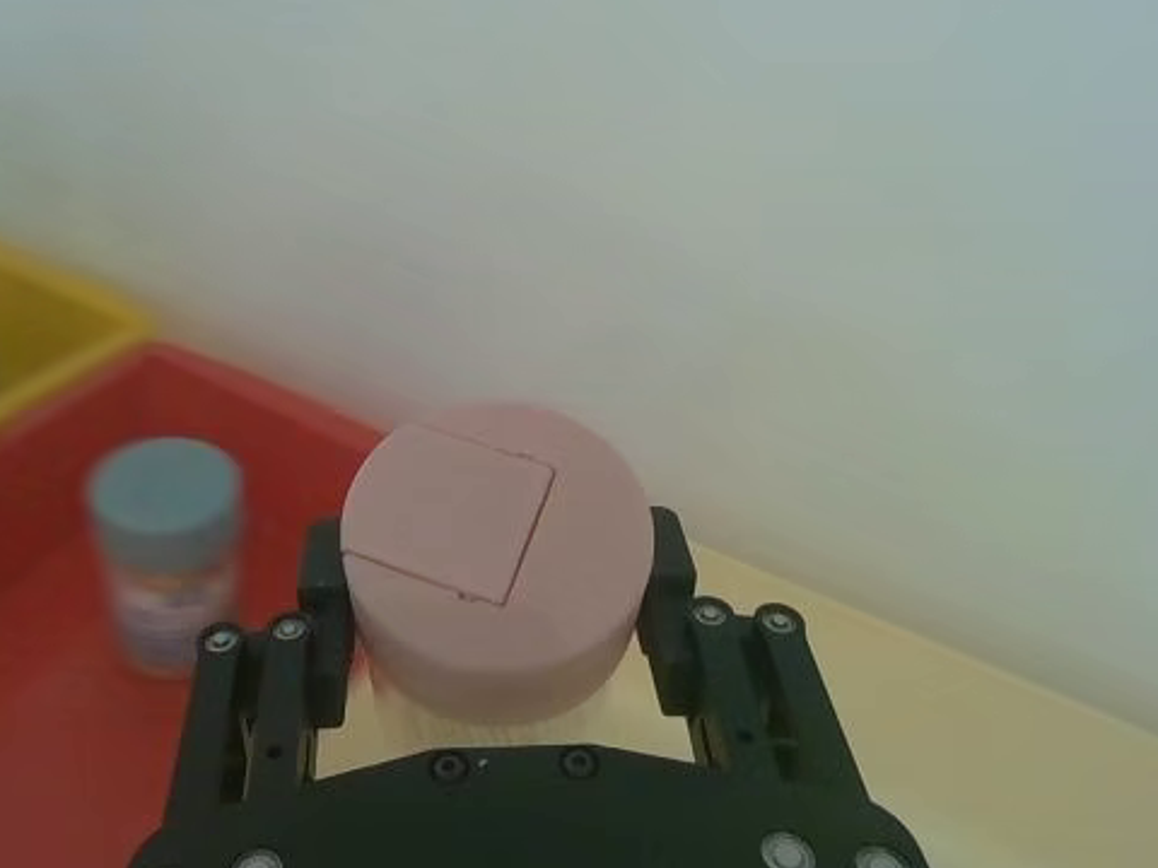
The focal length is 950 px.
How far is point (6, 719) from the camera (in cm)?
32.7
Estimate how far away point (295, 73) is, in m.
0.37
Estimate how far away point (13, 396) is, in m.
0.37
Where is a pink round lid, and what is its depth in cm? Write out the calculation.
Location: (495, 522)
Endpoints: (498, 406), (498, 722)
Apparent size = 722 - 406 = 316 px
Real size ~ 5.3 cm
Distance from the camera = focal length * real size / apparent size = 950 * 5.3 / 316 = 15.9 cm
